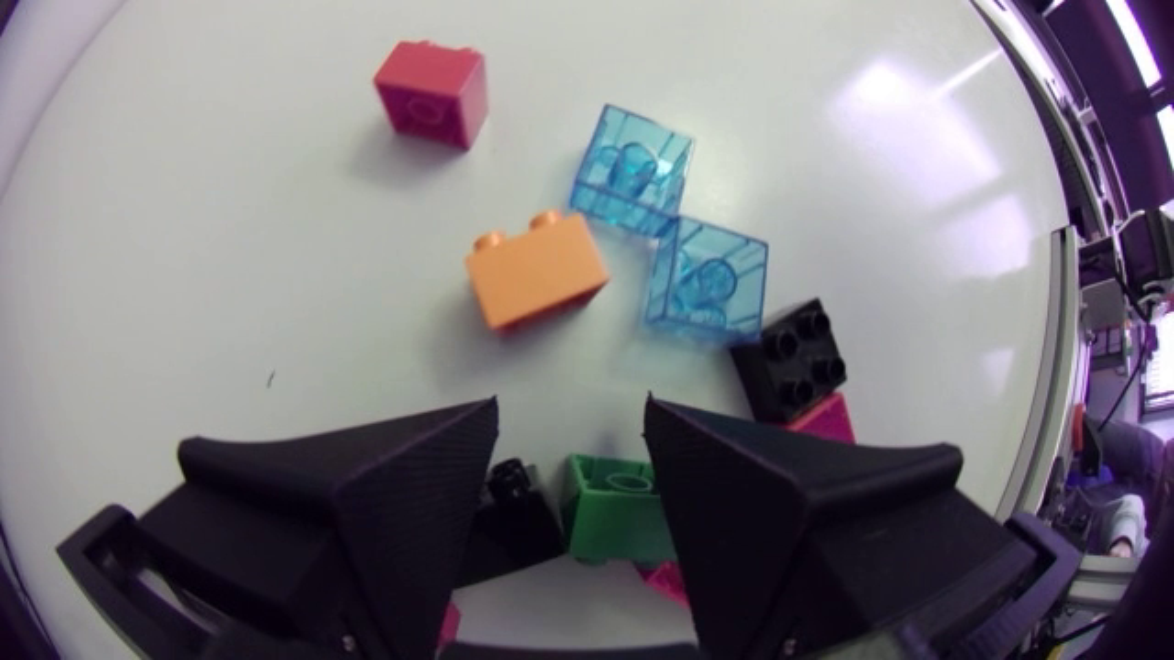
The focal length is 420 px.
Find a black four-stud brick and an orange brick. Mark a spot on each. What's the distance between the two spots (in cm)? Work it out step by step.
Black four-stud brick: pixel (789, 352), depth ≈ 11.5 cm
Orange brick: pixel (534, 270), depth ≈ 10.0 cm
Gap across the image ≈ 8.0 cm
Depth gap = 11.5 - 10.0 = 1.5 cm
Distance = √(gap across the image² + depth gap²) = √(8.0² + 1.5²) = 8.1 cm
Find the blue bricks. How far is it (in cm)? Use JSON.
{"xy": [631, 165], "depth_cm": 12.1}
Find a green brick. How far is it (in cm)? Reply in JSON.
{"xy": [615, 505], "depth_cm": 9.1}
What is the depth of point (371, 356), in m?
0.122
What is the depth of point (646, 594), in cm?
11.6
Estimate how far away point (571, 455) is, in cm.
11.9
